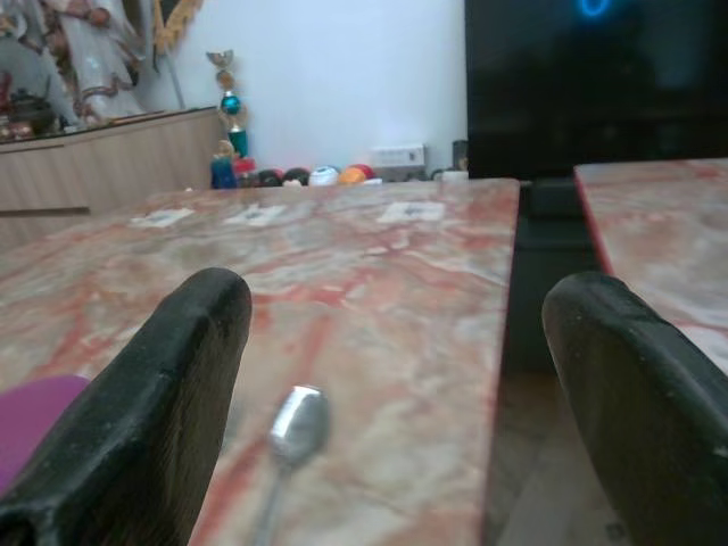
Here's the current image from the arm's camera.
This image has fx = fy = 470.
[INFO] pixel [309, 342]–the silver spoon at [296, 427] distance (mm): 128
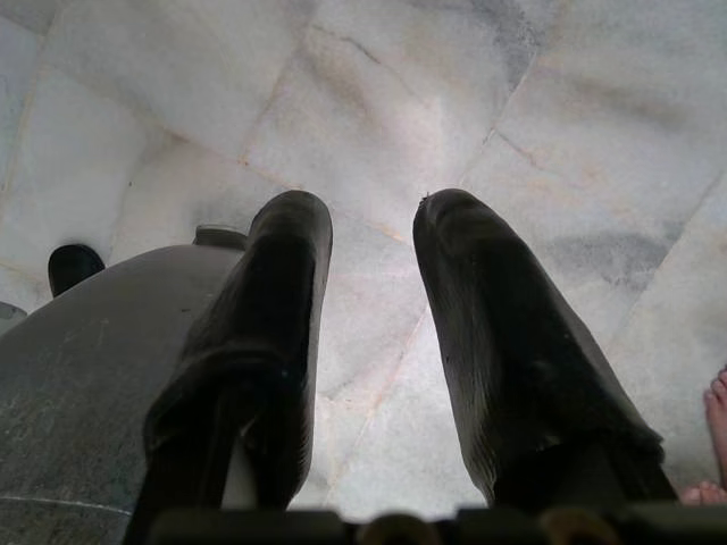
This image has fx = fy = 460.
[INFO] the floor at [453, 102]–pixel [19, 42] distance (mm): 556
